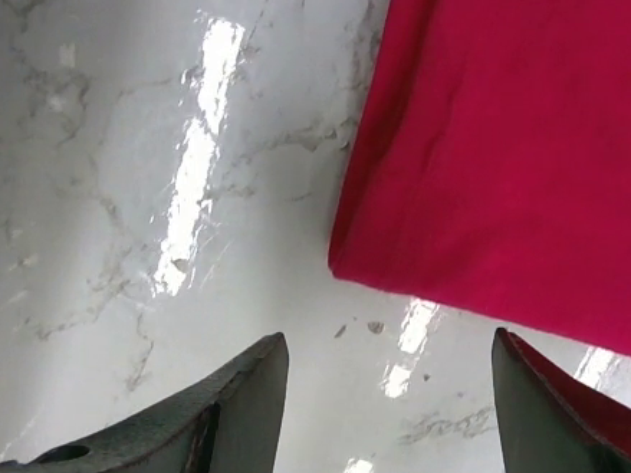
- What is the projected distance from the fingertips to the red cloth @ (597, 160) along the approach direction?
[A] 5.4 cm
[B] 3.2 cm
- A
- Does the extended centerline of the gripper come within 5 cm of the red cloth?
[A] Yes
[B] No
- B
